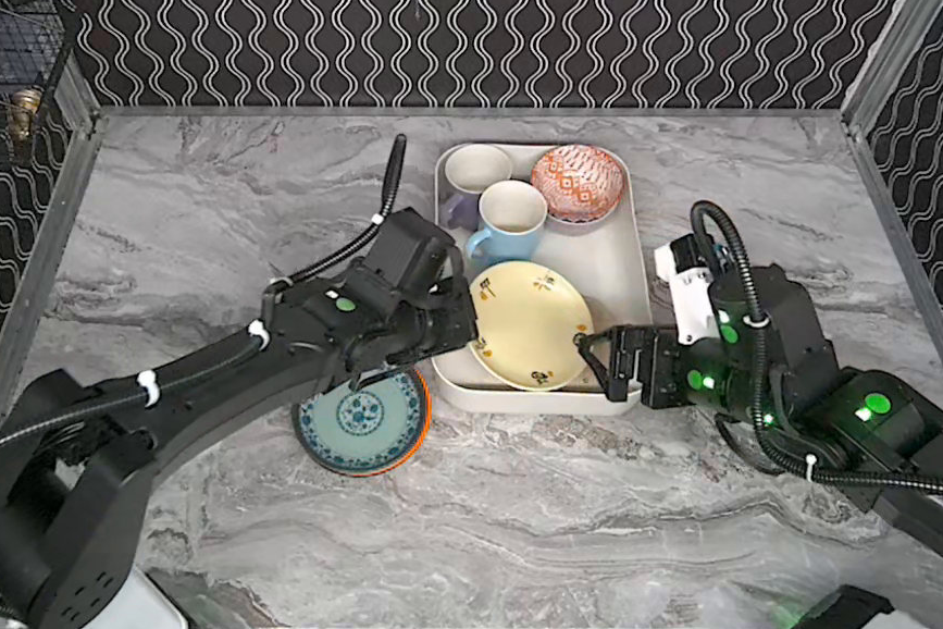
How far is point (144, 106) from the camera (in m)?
1.262
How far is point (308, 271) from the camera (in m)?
0.686
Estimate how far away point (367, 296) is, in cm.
67.9
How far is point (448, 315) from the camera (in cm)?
77.6
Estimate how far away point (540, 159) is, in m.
1.066
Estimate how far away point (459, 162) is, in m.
1.053
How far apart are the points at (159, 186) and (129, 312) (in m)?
0.221
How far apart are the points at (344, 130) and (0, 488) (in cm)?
79.8
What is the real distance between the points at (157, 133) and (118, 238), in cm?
20.0
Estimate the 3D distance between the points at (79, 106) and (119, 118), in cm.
5.8
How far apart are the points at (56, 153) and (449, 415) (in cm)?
71.2
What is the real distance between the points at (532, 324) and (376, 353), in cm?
30.1
